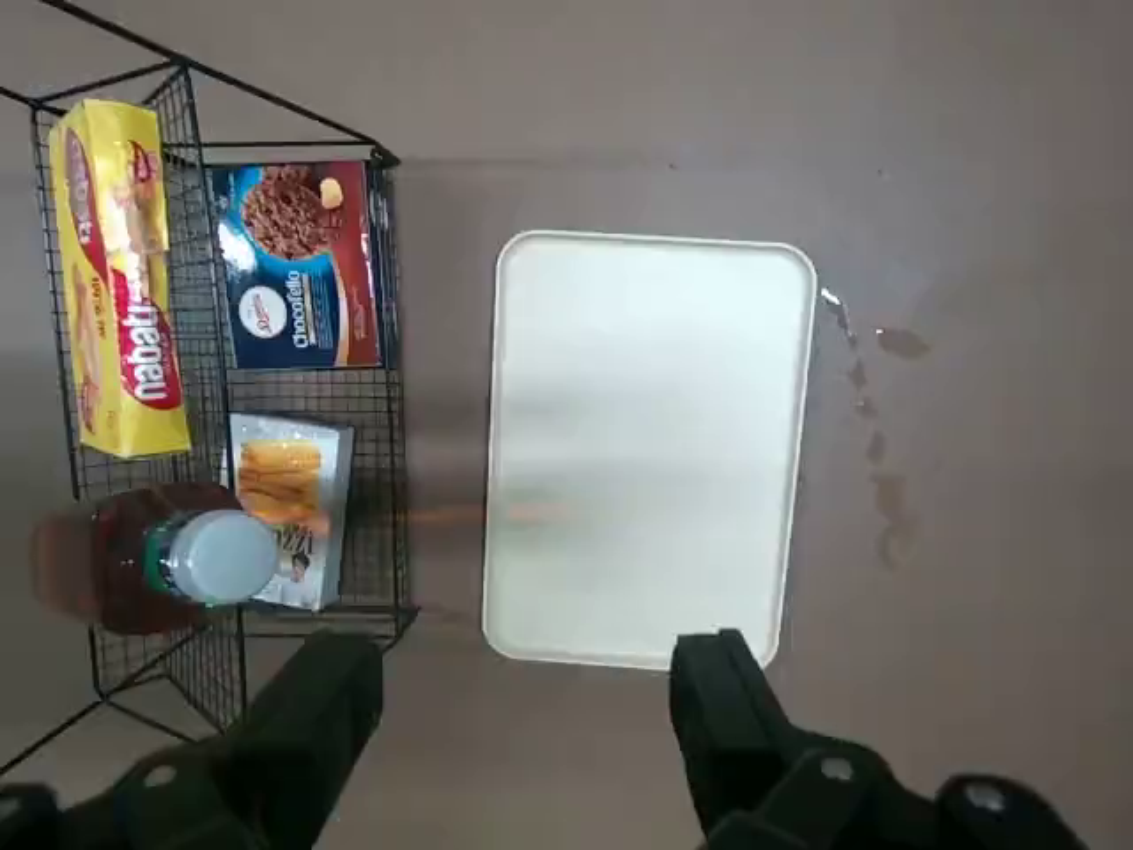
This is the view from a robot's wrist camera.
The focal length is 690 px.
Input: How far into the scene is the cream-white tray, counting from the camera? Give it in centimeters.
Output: 60.0
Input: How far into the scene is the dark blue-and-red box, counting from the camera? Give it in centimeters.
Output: 53.0
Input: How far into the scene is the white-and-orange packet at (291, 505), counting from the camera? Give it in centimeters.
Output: 57.0
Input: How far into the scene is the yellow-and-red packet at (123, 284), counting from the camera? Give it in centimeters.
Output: 37.7
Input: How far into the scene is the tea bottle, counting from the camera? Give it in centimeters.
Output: 31.1
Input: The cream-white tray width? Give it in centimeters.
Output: 27.4
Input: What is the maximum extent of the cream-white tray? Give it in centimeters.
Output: 38.5
